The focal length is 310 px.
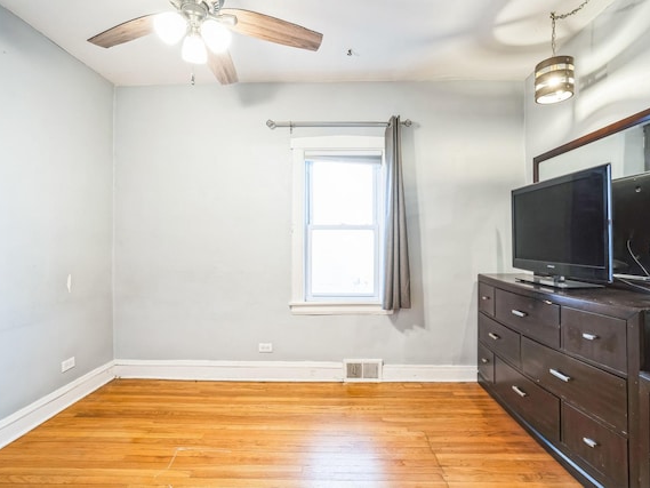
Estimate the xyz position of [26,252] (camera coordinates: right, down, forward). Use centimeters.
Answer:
(-201, 5, 207)

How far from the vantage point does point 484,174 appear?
9.28ft

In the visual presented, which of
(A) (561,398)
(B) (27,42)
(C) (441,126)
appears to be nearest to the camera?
(A) (561,398)

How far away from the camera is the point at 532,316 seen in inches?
76.9

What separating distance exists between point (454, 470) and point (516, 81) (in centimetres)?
313

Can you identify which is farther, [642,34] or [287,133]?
[287,133]

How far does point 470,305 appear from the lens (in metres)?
2.83

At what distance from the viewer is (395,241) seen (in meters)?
2.68

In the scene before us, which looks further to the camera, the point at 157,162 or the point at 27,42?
the point at 157,162

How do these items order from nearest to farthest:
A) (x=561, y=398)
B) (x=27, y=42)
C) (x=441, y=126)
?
1. (x=561, y=398)
2. (x=27, y=42)
3. (x=441, y=126)

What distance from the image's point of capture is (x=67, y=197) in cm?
239

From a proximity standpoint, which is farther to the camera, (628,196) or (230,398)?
(230,398)

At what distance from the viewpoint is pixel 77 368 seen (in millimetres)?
2465

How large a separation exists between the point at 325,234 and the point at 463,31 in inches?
73.5

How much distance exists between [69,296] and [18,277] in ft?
1.43

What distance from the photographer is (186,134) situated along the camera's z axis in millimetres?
2858

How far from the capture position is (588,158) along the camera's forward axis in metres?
2.11

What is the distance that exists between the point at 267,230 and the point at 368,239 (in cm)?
95

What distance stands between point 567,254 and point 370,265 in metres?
1.49

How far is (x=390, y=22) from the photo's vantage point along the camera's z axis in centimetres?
207

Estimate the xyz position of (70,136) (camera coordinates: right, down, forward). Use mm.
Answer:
(-2001, -843, 2409)

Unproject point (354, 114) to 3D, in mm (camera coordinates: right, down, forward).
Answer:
(272, -1187, 2836)

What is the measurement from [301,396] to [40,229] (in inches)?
90.3
